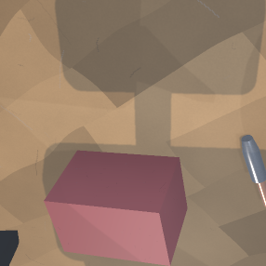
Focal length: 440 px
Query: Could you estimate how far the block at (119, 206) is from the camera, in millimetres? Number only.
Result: 193
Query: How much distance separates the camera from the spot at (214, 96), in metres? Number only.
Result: 0.183
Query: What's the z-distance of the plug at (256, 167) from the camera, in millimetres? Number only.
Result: 190
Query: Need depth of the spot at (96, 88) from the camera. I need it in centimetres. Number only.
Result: 20.1
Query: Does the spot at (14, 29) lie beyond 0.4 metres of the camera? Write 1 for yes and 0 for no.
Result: 0
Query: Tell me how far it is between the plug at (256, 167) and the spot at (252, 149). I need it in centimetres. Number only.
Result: 1.0
